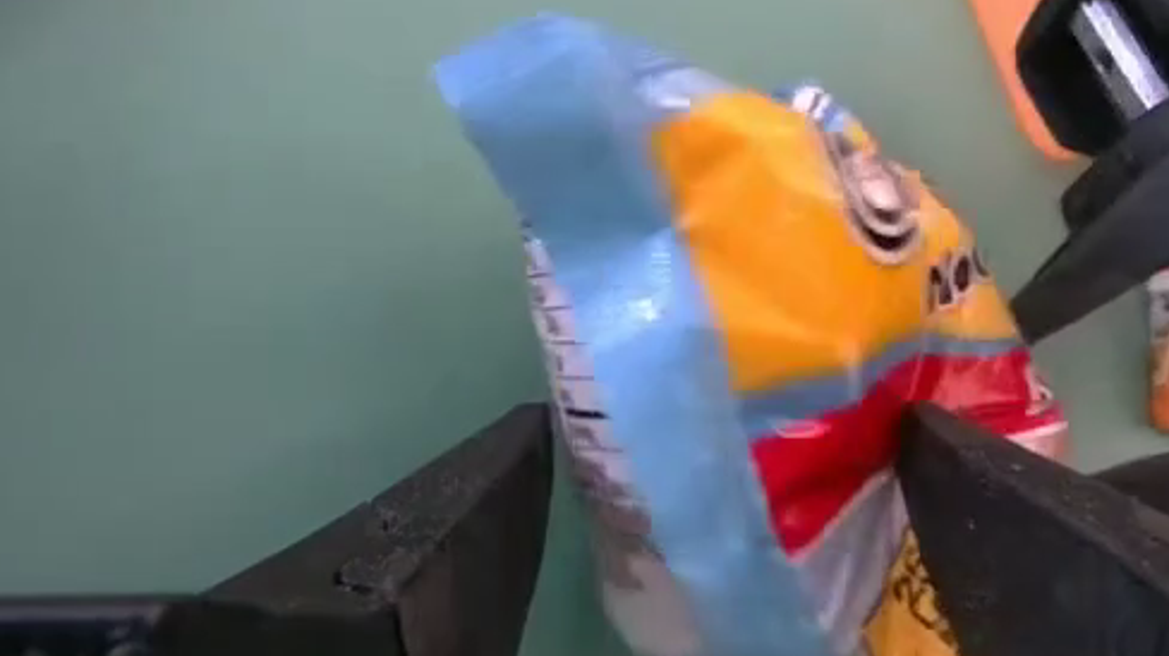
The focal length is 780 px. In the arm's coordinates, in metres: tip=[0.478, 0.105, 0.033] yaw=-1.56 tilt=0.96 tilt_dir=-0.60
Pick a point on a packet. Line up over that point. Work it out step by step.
Packet: at (765, 298)
Going straight down, the gripper lands at: (600, 469)
Gap right in the picture: about -0.016 m, after correcting for the viewing angle (in raw pixels, the point is right of the landing spot)
Gap up in the picture: about 0.009 m
Picture right, in the arm's axes = (cos(yaw), sin(yaw)) = (cos(-1.56), sin(-1.56)) = (0.011, -1.000)
Picture up, in the arm's axes = (-sin(yaw), cos(yaw)) = (1.000, 0.011)
Move = gap right * picture right + gap up * picture up = -0.016 * (0.011, -1.000) + 0.009 * (1.000, 0.011) = (0.009, 0.016) m
New position = tip + move = (0.478, 0.105) + (0.009, 0.016) = (0.487, 0.121) m
Length of the move = sqrt(0.009^2 + 0.016^2) = 0.018 m
Lined up already (within 0.02 m)? 0.018 < 0.02, so yes
